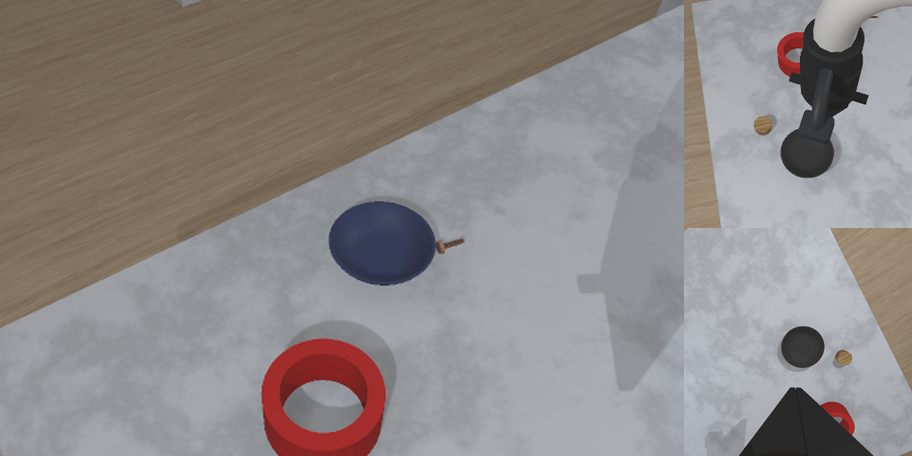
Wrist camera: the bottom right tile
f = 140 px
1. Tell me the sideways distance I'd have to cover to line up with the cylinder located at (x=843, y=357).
152mm to the right
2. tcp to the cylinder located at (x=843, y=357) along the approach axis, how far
~255mm
